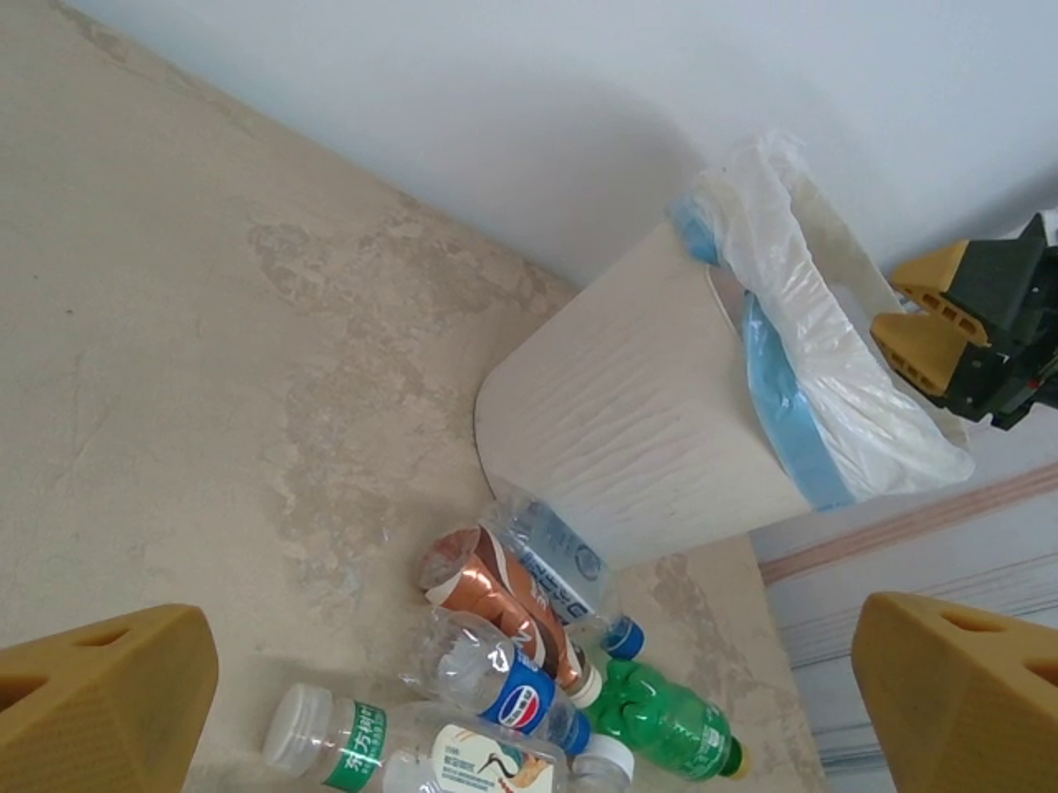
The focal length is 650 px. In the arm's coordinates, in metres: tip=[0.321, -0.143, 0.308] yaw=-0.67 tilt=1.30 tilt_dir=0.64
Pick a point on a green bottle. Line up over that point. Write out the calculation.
Green bottle: at (670, 722)
Spot straight below the gripper: below the picture
Offset right in the picture ~ 0.364 m
Offset up in the picture ~ 0.101 m
Picture right, in the arm's axes = (cos(yaw), sin(yaw)) = (cos(-0.67), sin(-0.67)) = (0.784, -0.621)
Picture up, in the arm's axes = (-sin(yaw), cos(yaw)) = (0.621, 0.784)
Move = offset right * picture right + offset up * picture up = 0.364 * (0.784, -0.621) + 0.101 * (0.621, 0.784) = (0.348, -0.147) m
Target = tip + move = (0.321, -0.143) + (0.348, -0.147) = (0.669, -0.290) m
Length of the move = sqrt(0.348**2 + (-0.147)**2) = 0.378 m
Lined up already (within 0.02 m)? 0.378 >= 0.02, so no
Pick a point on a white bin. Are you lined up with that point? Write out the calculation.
White bin: at (630, 446)
Spot straight below the gripper: below the picture
Offset right in the picture ~ 0.231 m
Offset up in the picture ~ 0.234 m
Picture right, in the arm's axes = (cos(yaw), sin(yaw)) = (cos(-0.67), sin(-0.67)) = (0.784, -0.621)
Picture up, in the arm's axes = (-sin(yaw), cos(yaw)) = (0.621, 0.784)
Move = offset right * picture right + offset up * picture up = 0.231 * (0.784, -0.621) + 0.234 * (0.621, 0.784) = (0.326, 0.040) m
Target = tip + move = (0.321, -0.143) + (0.326, 0.040) = (0.647, -0.103) m
Length of the move = sqrt(0.326**2 + 0.040**2) = 0.328 m
Lined up (within 0.02 m)? 0.328 >= 0.02, so no
